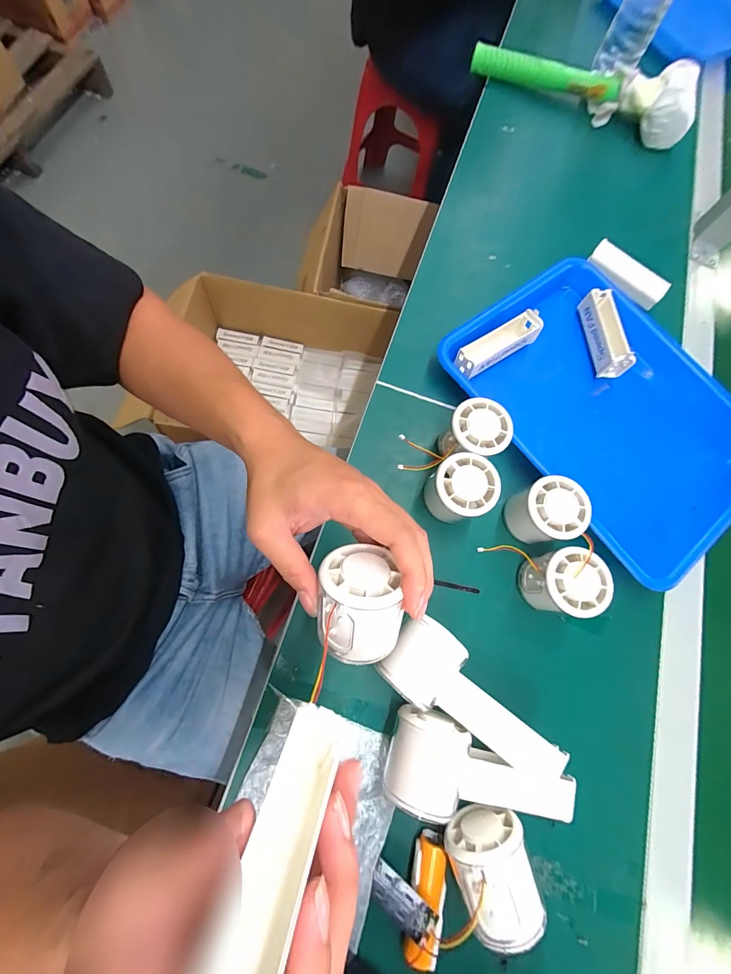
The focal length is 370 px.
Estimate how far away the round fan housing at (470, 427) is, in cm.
37.0
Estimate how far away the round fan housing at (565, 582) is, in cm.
33.7
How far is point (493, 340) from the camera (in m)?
0.397
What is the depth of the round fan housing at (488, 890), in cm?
27.7
